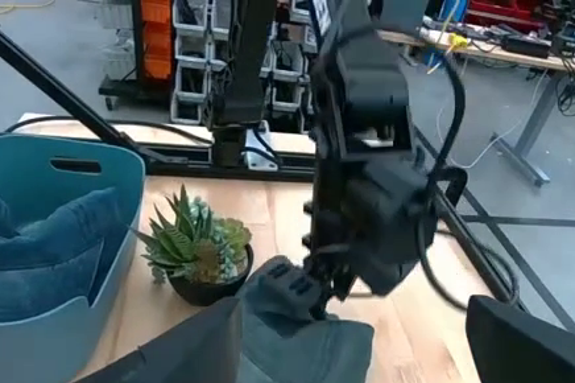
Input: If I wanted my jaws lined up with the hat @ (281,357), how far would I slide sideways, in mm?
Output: left: 39
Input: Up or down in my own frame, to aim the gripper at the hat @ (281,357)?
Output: down
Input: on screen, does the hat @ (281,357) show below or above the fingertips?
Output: below
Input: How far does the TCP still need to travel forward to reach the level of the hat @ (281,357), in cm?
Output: 25.1
